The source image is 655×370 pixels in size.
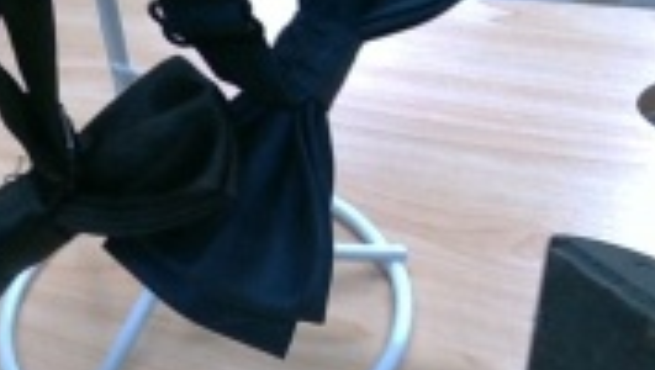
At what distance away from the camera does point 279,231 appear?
16.9 centimetres

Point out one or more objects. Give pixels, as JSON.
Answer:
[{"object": "black bow tie", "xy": [120, 160]}]

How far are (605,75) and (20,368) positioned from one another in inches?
10.60

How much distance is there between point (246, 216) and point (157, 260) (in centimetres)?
2.1

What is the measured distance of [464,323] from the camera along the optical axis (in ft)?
0.846

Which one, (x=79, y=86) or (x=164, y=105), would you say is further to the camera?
(x=79, y=86)

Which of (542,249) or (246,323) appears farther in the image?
(542,249)

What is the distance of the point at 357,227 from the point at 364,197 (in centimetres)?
2.4

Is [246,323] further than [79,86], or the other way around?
[79,86]

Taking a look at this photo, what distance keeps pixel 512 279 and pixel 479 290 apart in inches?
0.47

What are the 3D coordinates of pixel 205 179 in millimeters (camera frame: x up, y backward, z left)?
(1, -159, 24)

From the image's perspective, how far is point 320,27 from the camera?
170 millimetres

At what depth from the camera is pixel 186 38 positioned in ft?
0.493

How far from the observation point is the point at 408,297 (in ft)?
0.854

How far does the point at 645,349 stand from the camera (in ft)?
0.283

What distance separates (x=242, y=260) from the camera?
0.551 ft

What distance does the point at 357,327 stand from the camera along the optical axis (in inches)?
10.09

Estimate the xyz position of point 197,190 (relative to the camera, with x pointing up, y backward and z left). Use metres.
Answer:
(-0.001, -0.159, 0.026)
